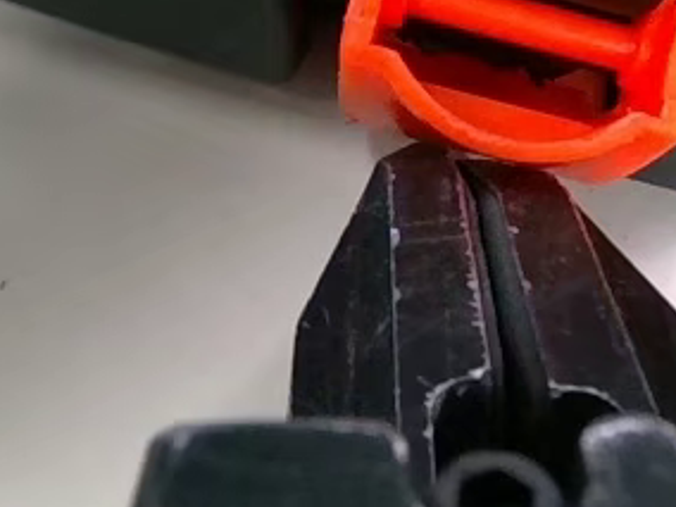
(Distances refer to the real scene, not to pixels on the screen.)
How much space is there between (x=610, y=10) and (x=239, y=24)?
37 mm

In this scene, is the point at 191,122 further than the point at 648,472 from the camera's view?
Yes

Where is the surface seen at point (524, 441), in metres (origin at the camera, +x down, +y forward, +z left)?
(0.013, 0.064, -0.013)

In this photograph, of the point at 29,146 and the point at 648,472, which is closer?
the point at 648,472

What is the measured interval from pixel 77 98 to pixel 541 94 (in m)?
0.050

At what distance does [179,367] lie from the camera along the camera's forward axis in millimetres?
94

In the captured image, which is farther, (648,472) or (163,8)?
(163,8)

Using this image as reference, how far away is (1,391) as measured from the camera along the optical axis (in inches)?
3.71

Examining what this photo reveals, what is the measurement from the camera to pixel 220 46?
0.324 feet

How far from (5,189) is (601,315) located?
62 mm

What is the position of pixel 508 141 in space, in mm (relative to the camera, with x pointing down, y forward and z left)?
(-10, 81, -15)

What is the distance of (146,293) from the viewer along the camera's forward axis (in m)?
0.097

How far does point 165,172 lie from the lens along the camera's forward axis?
3.93 inches

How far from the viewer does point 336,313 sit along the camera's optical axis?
2.87 inches

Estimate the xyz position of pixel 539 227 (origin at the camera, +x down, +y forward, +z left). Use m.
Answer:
(-0.002, 0.079, -0.017)

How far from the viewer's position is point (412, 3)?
76 millimetres

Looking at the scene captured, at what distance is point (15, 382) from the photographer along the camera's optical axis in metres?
0.094

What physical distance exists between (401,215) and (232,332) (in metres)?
0.024

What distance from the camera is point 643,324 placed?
0.069 meters
